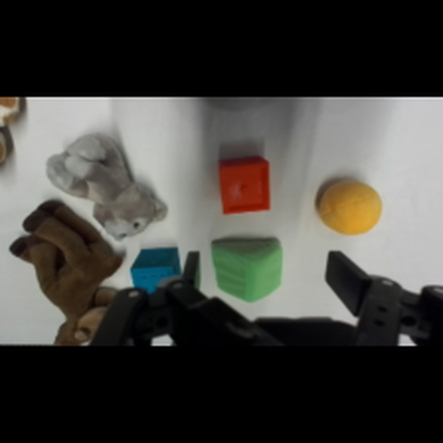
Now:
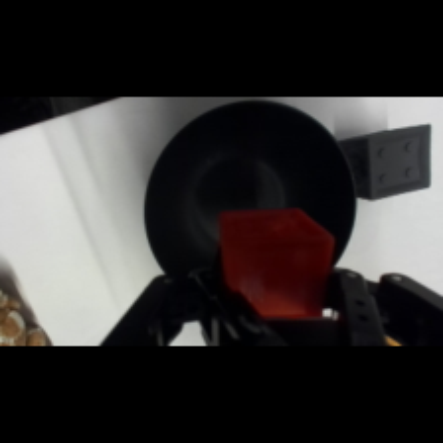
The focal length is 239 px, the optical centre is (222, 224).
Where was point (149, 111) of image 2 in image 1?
out of view
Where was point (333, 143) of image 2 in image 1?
out of view
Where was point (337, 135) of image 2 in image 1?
out of view
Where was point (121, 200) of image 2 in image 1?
out of view
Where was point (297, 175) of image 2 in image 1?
out of view
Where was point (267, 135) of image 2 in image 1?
out of view
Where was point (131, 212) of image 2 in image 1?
out of view
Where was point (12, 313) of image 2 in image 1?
out of view
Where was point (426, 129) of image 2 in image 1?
out of view
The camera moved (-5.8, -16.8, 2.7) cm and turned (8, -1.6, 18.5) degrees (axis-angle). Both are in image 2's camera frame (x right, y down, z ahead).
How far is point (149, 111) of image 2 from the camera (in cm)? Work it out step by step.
In image 1: out of view, so can't triangulate
Depth ≈ 23.5 cm
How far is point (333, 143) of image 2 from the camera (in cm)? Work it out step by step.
In image 1: out of view, so can't triangulate
Depth ≈ 19.1 cm
